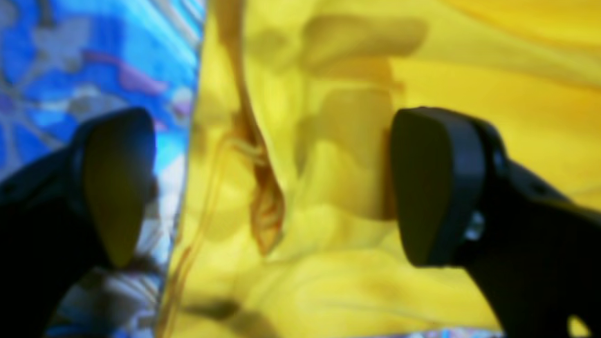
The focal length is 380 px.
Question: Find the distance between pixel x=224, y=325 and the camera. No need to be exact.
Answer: 0.16 m

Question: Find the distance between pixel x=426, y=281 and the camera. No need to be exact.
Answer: 0.17 m

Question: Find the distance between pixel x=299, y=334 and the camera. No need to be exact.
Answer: 0.18 m

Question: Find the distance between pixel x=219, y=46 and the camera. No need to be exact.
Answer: 0.11 m

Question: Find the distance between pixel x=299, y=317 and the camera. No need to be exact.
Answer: 0.17 m

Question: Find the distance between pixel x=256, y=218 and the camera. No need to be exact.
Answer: 0.12 m

